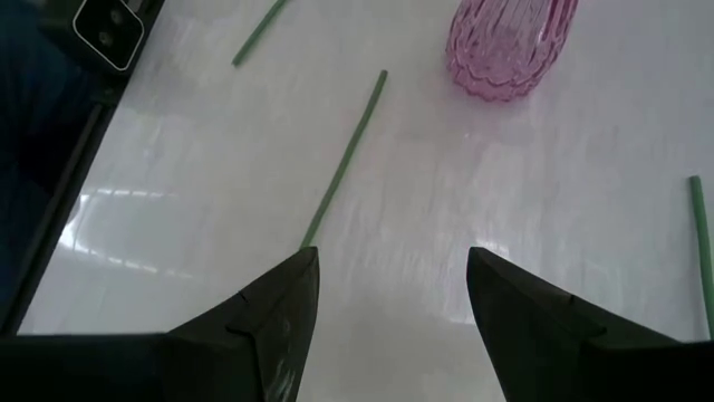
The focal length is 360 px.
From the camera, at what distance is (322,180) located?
234 millimetres

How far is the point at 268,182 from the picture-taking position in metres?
0.24

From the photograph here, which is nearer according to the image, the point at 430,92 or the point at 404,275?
the point at 404,275

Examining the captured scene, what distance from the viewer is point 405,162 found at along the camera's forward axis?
0.767 ft

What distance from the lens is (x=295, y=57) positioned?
0.870 feet

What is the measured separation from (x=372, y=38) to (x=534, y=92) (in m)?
0.12

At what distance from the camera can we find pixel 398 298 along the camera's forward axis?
8.19 inches

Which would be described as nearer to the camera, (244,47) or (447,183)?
(447,183)

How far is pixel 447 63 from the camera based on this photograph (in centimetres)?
25.3

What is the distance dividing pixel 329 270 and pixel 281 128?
10.3cm

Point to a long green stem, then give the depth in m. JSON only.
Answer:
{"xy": [345, 158], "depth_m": 0.236}

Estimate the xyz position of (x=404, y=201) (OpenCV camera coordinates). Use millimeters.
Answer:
(26, -1, 226)

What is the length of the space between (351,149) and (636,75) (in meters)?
0.20

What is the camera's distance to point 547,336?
67mm

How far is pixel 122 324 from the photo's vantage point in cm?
21.4

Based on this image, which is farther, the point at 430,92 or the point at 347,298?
the point at 430,92

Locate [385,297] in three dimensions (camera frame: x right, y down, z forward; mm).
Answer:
(13, 55, 209)
